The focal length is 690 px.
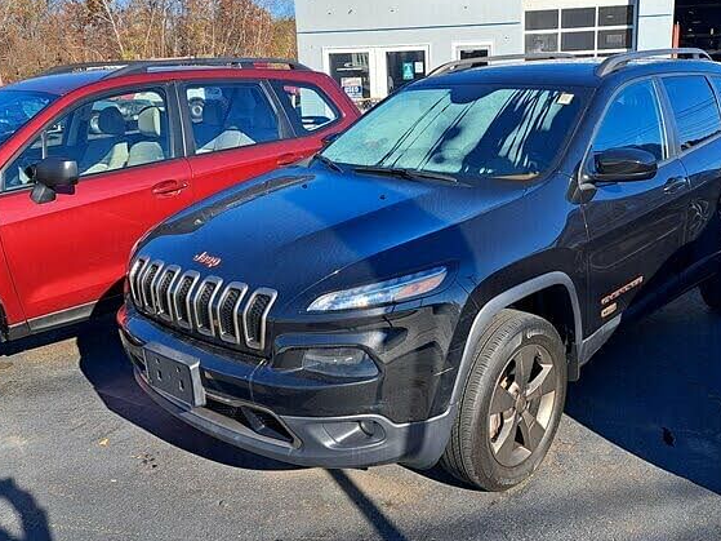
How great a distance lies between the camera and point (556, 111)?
10.9ft

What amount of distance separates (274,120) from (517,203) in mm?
2886

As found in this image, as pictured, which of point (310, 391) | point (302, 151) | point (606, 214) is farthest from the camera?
point (302, 151)

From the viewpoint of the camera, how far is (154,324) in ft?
9.77

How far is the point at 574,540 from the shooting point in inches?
104

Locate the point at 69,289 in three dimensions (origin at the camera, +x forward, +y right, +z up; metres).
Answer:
(4.15, -1.71, -0.11)

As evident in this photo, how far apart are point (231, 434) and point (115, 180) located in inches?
89.4

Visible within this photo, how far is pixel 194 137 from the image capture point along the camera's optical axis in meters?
4.76

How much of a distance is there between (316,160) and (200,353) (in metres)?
1.61

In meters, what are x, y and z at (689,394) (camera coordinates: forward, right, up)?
(3.71, 1.81, -0.68)

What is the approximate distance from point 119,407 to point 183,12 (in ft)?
102

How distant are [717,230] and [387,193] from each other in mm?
2400

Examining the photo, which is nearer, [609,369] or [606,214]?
[606,214]

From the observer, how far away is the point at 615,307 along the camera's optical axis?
340 centimetres

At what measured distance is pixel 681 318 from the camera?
4.82 meters

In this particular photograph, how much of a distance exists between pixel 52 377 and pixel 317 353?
102 inches

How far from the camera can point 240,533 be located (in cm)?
281

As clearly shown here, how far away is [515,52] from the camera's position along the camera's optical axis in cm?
1957

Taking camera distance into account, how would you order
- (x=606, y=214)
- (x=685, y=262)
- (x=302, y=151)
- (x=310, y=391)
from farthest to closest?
(x=302, y=151)
(x=685, y=262)
(x=606, y=214)
(x=310, y=391)

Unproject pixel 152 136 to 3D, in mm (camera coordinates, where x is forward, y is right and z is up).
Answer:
(4642, -1380, 898)

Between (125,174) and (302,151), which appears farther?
(302,151)

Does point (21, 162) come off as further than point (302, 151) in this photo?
No

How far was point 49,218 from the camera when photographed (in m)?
4.00
